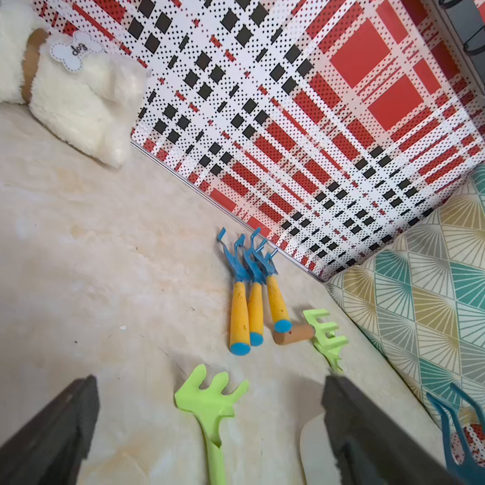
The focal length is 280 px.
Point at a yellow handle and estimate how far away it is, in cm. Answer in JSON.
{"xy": [239, 320], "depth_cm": 36.0}
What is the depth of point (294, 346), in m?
0.449
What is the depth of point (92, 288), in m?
0.273
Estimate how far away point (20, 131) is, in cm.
33.2
